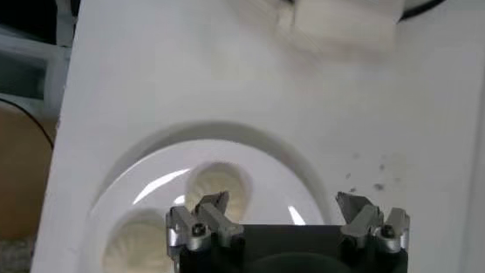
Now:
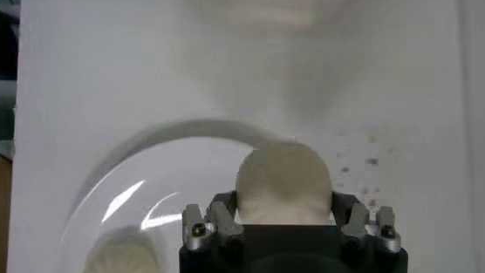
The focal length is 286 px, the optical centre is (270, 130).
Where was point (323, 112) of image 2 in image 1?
[342, 134]
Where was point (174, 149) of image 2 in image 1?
[203, 148]
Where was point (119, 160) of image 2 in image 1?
[151, 150]
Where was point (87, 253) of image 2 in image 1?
[112, 229]
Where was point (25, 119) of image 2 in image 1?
[73, 98]
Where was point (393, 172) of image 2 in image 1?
[397, 199]
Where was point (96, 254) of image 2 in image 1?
[119, 231]
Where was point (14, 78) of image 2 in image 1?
[47, 44]
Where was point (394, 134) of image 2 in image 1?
[404, 165]
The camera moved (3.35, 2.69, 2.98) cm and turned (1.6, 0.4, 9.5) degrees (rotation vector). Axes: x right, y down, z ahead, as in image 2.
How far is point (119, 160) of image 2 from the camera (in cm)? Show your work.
In image 1: (151, 150)
Lens distortion: small
Corrected for the turn = (151, 150) rotated by (-1.6, -0.4, -9.5) degrees = (154, 178)
Disparity in x = 154 - 119 = 35 px
Pixels from centre = 154 - 270 = -116 px
Depth = (focal length * move right - pixels from centre * move ahead) / disparity = (286 * 3.35 - (-116) * 2.98) / 35 = (958.1 - (-345.68)) / 35 = 1303.78 / 35 = 37.3 cm
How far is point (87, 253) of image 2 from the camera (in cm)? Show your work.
In image 1: (112, 229)
Lens distortion: small
Corrected for the turn = (112, 229) rotated by (-1.6, -0.4, -9.5) degrees = (127, 264)
Disparity in x = 127 - 87 = 40 px
Pixels from centre = 127 - 270 = -143 px
Depth = (focal length * move right - pixels from centre * move ahead) / disparity = (286 * 3.35 - (-143) * 2.98) / 40 = (958.1 - (-426.14)) / 40 = 1384.24 / 40 = 34.6 cm
